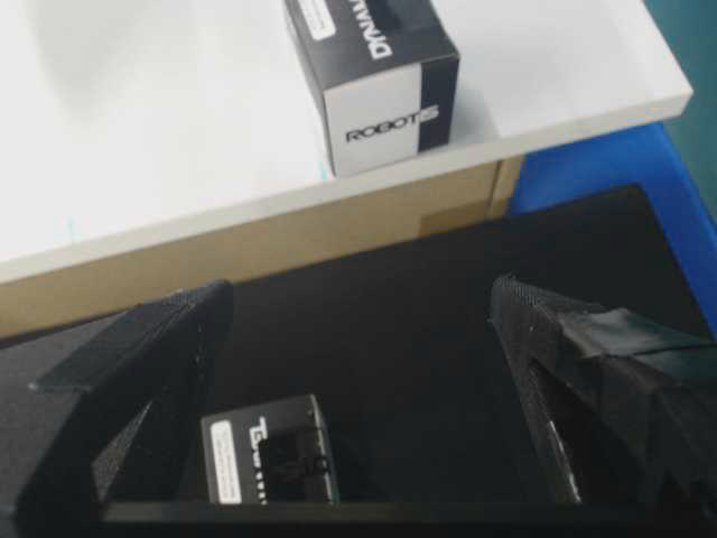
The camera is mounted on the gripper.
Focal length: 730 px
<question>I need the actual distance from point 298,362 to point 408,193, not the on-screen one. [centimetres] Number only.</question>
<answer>9.9</answer>
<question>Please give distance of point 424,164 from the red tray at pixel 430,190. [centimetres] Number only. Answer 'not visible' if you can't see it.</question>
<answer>not visible</answer>
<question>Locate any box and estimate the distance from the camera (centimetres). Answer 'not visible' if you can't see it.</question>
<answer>374,80, 23.8 centimetres</answer>
